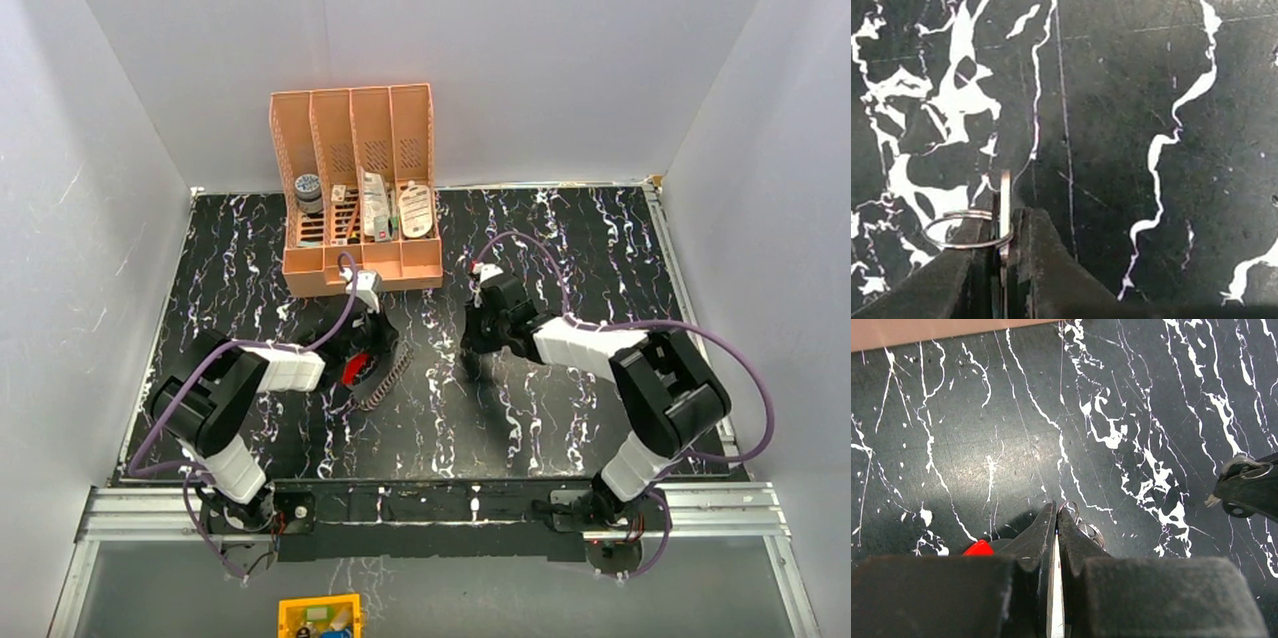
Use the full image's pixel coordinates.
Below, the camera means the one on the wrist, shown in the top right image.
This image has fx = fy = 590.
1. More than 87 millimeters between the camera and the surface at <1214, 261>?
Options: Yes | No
Yes
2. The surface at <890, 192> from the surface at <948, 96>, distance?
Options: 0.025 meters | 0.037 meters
0.037 meters
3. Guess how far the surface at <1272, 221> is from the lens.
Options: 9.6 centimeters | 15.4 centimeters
15.4 centimeters
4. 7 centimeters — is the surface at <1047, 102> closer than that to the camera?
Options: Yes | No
No
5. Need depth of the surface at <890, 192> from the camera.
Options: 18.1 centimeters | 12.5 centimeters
18.1 centimeters
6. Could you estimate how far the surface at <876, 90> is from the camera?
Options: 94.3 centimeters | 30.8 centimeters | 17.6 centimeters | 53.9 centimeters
17.6 centimeters
